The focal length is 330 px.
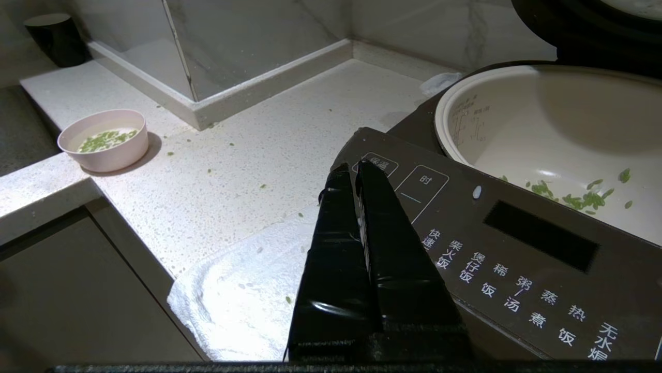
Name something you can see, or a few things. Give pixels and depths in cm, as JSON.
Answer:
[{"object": "white cloth", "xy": [249, 290], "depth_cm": 34.2}]

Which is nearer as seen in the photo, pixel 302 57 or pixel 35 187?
pixel 35 187

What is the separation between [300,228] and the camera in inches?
15.70

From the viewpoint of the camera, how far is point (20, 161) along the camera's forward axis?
80.4 cm

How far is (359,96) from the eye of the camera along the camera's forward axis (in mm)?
647

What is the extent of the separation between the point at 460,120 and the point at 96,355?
0.793 meters

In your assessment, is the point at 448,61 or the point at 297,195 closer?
the point at 297,195

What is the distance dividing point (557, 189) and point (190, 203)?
448 mm

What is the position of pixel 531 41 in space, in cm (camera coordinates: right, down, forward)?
(32.3, -24.1, 54.1)

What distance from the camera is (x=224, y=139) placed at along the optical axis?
0.549 meters

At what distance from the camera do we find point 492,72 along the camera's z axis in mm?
322

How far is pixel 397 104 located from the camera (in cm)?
61.8

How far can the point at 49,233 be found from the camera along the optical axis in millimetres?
496

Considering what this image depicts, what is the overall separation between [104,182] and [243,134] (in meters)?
0.213

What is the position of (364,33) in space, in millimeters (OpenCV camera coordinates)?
(69, -352, 752)

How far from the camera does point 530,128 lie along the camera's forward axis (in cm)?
36.0

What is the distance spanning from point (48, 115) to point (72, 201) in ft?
0.863

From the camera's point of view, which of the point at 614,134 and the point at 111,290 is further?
the point at 111,290
